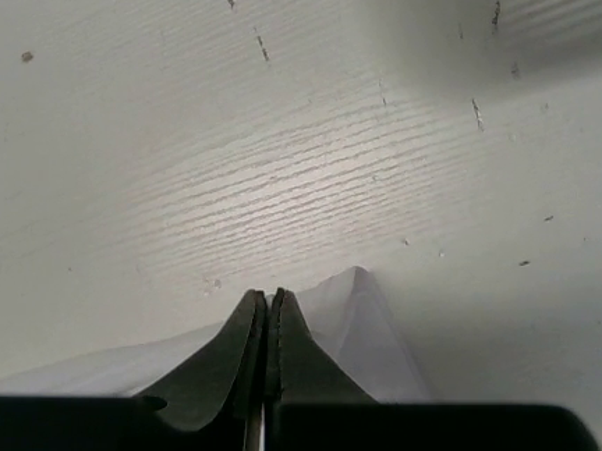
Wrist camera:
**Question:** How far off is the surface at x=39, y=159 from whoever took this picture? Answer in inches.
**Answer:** 11.0 in

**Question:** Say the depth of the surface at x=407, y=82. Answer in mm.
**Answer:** 250 mm

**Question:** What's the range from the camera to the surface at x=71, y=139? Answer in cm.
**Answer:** 27.7 cm

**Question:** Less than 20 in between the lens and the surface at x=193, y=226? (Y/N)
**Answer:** Y

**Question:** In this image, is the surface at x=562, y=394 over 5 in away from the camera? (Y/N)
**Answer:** Y

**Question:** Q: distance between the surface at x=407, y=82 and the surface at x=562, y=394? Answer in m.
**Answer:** 0.153 m

